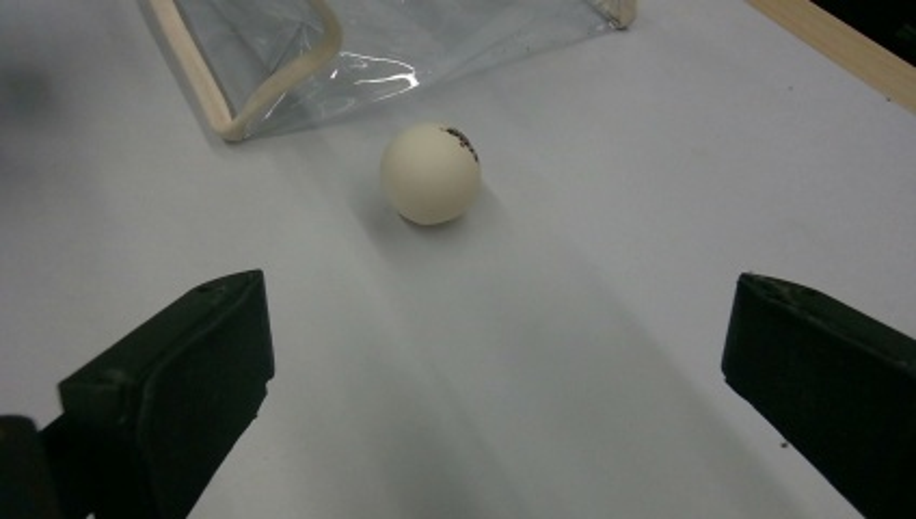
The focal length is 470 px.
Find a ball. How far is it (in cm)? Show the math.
Position in the image: (430, 171)
Endpoints: (430, 124), (430, 225)
Span in pixels = 225 - 124 = 101 px
True span ≈ 3.8 cm
Distance from the camera = focal length × true span / span in pixels = 470 × 3.8 / 101 = 17.7 cm
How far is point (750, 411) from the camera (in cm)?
16.8
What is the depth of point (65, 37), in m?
0.240
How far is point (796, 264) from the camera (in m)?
0.204
